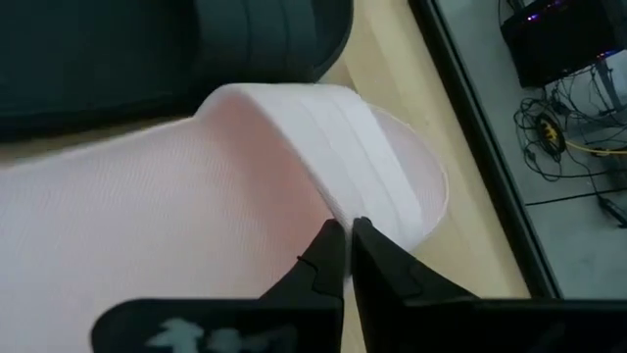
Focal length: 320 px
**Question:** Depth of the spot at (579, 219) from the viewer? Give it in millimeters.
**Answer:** 1995 mm.

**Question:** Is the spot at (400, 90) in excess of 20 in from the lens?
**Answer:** No.

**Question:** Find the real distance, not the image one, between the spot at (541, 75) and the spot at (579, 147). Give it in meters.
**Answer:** 0.608 m.

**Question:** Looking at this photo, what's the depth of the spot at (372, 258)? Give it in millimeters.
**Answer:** 76 mm.

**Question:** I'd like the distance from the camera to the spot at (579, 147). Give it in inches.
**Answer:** 85.6 in.

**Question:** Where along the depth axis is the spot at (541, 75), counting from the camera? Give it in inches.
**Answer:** 79.1 in.

